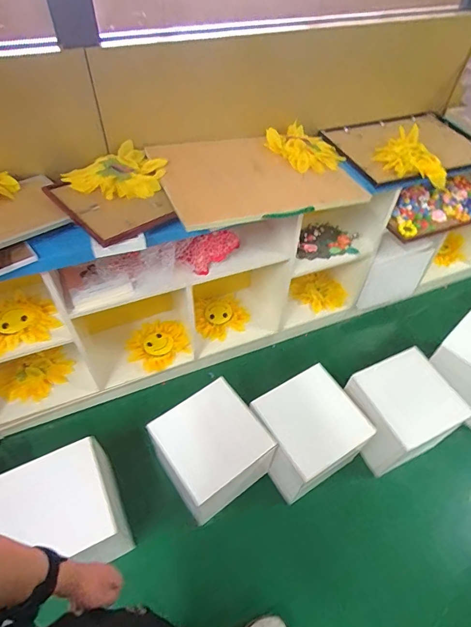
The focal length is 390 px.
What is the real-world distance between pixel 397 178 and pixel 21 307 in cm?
134.3

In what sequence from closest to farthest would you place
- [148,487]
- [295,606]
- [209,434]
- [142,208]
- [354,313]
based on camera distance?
[142,208], [209,434], [295,606], [148,487], [354,313]

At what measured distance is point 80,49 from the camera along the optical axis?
110.1cm

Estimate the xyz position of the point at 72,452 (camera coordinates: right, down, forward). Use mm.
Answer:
(-501, 427, 1192)

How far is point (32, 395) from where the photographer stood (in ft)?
5.040

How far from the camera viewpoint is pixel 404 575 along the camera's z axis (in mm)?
1382

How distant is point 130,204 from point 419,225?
41.88 inches

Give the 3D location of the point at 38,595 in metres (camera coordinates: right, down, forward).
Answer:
(-0.250, 0.359, 0.494)

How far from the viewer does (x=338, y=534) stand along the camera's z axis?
1.442 m

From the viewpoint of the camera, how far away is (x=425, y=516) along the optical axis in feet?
4.724

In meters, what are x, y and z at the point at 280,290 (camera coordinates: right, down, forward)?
(0.187, -0.098, 1.620)

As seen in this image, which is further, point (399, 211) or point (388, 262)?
point (388, 262)

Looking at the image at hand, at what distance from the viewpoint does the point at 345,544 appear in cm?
143.4

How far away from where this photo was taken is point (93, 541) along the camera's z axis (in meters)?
1.063

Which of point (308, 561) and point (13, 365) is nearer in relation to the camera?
point (308, 561)

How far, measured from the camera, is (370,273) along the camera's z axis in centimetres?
171.3

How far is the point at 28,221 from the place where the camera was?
3.916ft

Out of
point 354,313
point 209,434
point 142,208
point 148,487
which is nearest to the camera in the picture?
point 142,208

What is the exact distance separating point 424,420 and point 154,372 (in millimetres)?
1095

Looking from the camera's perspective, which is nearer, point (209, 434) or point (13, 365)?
point (209, 434)

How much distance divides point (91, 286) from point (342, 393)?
897 mm

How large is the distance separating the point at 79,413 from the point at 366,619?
51.58 inches

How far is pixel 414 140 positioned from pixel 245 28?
673 mm
